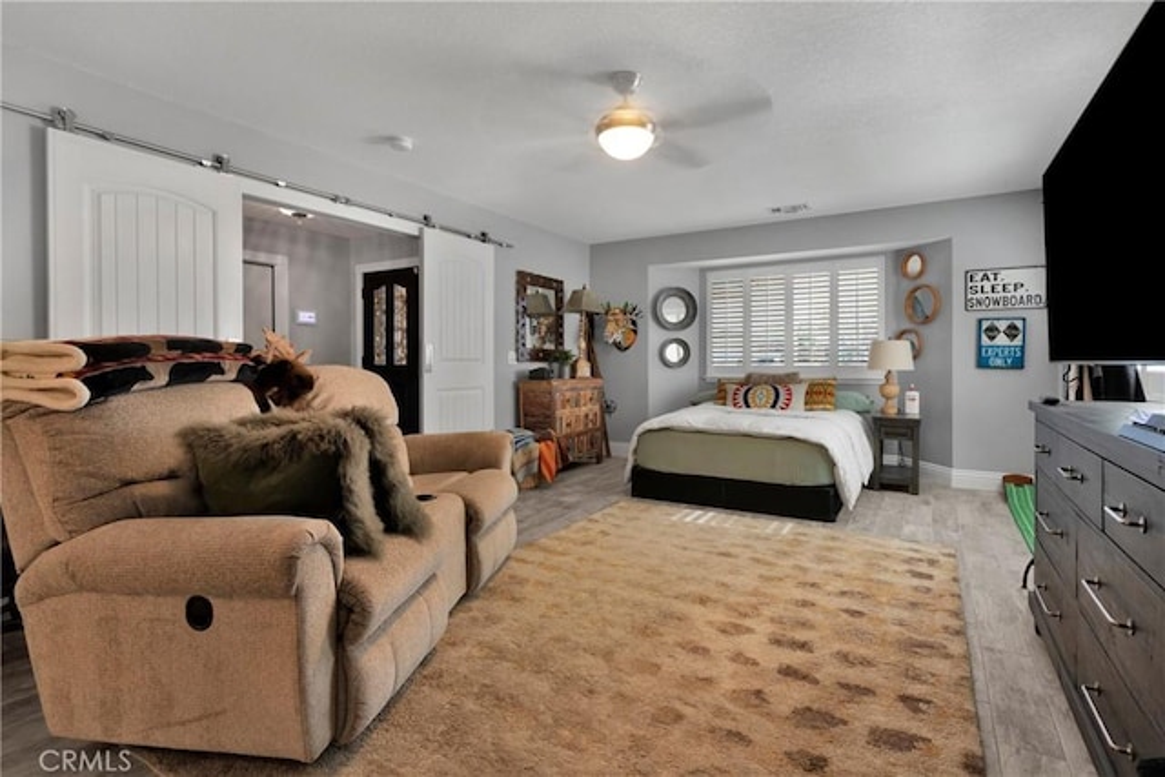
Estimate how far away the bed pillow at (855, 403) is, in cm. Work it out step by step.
Edges: (835, 397), (875, 405)
Physical size ≈ 37.1 cm
Size in pixels = √((875 - 835)² + (405 - 397)²) = 41 px
Focal length ≈ 570 px
Depth = focal length · physical size / size in pixels = 570 · 37.1 / 41 = 515.8 cm
